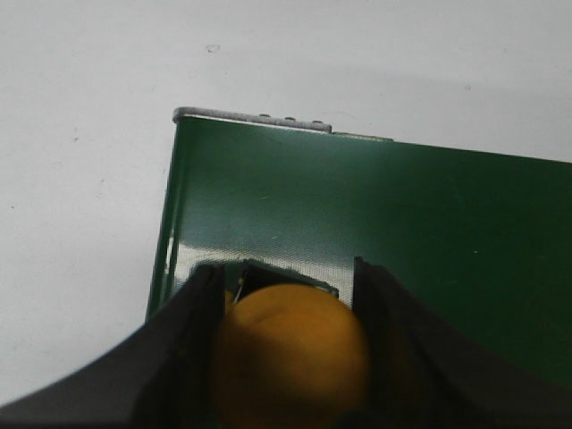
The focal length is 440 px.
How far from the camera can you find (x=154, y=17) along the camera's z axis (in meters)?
0.304

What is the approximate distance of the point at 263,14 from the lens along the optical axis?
31.2 centimetres

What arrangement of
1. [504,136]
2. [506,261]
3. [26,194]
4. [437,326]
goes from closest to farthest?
[437,326] → [506,261] → [26,194] → [504,136]

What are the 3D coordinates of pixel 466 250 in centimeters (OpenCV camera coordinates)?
(9.0, 2.8, 22.0)

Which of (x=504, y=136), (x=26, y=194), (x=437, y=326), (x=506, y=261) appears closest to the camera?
(x=437, y=326)

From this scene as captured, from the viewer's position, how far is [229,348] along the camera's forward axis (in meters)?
0.107

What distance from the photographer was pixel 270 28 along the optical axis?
310 millimetres

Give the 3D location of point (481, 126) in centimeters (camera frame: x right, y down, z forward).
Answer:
(13.7, -4.8, 31.0)

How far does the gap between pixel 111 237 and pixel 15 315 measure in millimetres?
69

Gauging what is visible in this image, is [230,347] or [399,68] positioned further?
[399,68]

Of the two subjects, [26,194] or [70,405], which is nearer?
[70,405]

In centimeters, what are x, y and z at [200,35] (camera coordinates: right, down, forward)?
(-6.0, -11.0, 30.5)

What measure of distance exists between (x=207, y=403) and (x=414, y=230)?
0.147 m

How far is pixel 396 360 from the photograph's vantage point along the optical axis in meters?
0.090

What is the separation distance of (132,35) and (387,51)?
0.177 m

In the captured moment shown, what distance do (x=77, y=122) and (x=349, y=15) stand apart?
0.660 ft

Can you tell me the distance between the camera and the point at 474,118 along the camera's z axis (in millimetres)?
311

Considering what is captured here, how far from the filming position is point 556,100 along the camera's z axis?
31.8 centimetres

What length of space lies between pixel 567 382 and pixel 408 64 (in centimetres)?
21.5

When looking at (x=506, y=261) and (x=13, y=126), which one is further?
(x=13, y=126)

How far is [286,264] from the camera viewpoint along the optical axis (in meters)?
0.212

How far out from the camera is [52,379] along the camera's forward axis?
0.256 metres

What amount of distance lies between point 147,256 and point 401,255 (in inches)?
6.08
